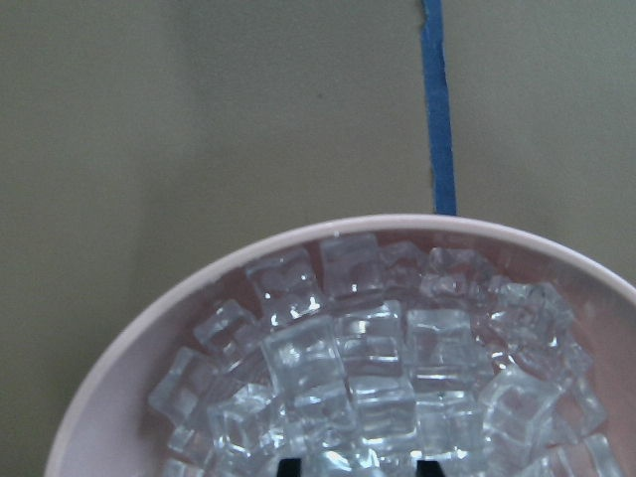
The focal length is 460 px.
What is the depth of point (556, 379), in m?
0.164
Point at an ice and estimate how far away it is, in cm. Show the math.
Location: (283, 280)
Opposite edges: (258, 297), (314, 276)
Size in pixels = √((314 - 258)² + (297 - 276)²) = 60 px
Actual size ≈ 2.1 cm
Depth = focal length · actual size / size in pixels = 460 · 2.1 / 60 = 16.1 cm
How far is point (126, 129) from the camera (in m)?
0.204
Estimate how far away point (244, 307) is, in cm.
17.7
